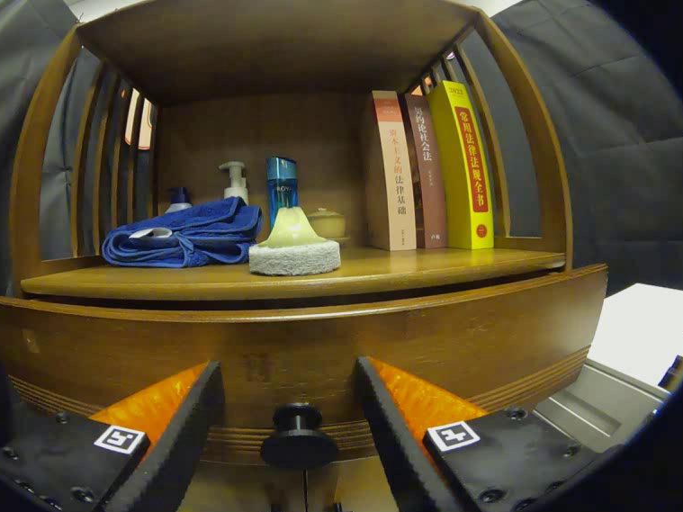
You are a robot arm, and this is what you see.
### Which one is farther, camera-wise: the spot at pixel x=448, y=363 or the spot at pixel x=312, y=140?
spot at pixel x=312, y=140

### Camera distance of the spot at pixel x=150, y=281, in centimetres? Just the number.
20

### Next: the spot at pixel x=382, y=329 or the spot at pixel x=354, y=158, which is closer to the camera?
spot at pixel x=382, y=329

### Camera-to-spot at pixel x=256, y=188 range, in centimetres? Just the number.
54

### How far from the camera would you say the spot at pixel x=117, y=85 is, in centimetres? Just the number.
30

### what's the real distance the spot at pixel x=256, y=188 to the spot at pixel x=382, y=329
I need it in centimetres. Just the number.
46

